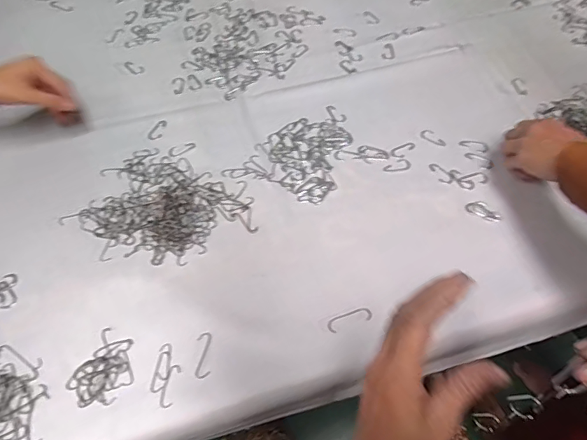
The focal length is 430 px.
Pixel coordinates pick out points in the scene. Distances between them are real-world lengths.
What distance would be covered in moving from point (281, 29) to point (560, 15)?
0.460m

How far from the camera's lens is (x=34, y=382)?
0.444m

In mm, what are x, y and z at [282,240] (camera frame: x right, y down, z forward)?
(-13, 24, 524)

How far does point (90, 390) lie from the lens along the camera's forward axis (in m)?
0.438

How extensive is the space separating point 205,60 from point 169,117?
12.6 centimetres

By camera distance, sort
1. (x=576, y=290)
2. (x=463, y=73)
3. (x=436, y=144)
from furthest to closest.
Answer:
(x=463, y=73) → (x=436, y=144) → (x=576, y=290)

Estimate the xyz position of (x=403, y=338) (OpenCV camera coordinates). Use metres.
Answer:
(0.068, 0.073, 0.267)

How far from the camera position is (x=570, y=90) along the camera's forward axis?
2.093ft

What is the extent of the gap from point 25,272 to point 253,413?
0.313 m

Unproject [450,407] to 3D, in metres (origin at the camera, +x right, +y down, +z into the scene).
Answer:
(0.093, 0.111, 0.256)

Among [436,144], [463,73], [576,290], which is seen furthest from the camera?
[463,73]

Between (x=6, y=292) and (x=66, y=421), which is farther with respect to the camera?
(x=6, y=292)

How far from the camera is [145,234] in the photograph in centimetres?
52.6

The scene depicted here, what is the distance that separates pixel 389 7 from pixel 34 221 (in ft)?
2.102

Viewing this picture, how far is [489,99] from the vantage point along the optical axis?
64.0 cm

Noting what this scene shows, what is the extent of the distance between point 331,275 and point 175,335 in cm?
18.5

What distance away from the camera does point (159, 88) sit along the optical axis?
0.653m

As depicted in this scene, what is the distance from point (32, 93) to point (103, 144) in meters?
0.103

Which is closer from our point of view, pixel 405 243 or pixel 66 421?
pixel 66 421

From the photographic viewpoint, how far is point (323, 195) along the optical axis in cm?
55.7

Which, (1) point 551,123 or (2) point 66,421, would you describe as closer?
(2) point 66,421

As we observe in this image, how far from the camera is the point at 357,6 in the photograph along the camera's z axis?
738mm

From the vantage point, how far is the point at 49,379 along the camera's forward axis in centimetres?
44.5
